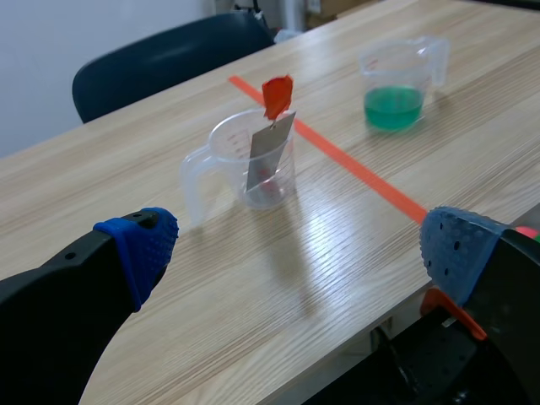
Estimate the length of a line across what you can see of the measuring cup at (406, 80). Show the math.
Actual span ≈ 11.1 cm
Opposite edges: (403, 40), (411, 124)
Apparent span = √((411 - 403)² + (124 - 40)²) = 84 px
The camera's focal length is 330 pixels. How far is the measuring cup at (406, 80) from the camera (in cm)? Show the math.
Depth = focal length · actual span / apparent span = 330 · 11.1 / 84 = 43.6 cm
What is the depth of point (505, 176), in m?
0.36
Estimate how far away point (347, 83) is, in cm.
55.8
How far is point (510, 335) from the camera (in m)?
0.08
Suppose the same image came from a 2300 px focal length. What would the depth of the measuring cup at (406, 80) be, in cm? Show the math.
Depth = focal length · actual span / apparent span = 2300 · 11.1 / 84 = 303.9 cm
